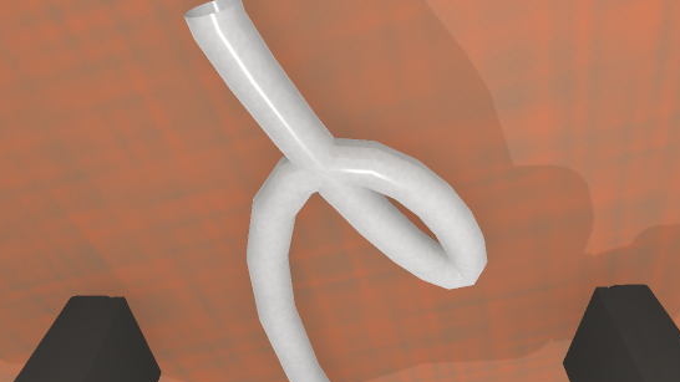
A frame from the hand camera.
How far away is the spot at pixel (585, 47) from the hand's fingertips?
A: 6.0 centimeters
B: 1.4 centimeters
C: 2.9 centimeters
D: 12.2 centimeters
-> A
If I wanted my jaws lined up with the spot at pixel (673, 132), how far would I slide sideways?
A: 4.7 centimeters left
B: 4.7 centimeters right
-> B
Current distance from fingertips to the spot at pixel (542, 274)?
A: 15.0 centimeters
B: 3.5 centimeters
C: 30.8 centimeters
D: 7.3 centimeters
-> B
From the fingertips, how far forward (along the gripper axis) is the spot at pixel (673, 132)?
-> 0.6 centimeters
